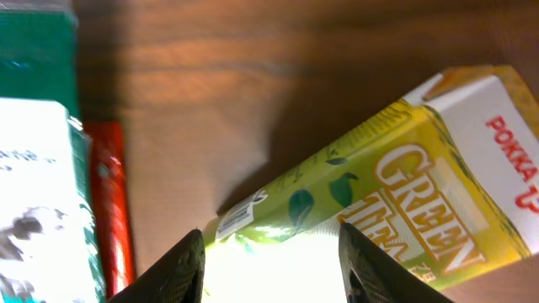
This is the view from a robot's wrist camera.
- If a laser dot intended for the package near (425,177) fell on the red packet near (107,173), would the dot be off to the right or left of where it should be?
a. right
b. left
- b
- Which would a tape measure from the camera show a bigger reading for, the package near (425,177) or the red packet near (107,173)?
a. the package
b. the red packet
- b
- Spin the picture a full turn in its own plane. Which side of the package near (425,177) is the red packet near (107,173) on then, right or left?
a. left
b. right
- a
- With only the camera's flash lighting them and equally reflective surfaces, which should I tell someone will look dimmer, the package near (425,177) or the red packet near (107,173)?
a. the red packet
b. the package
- a
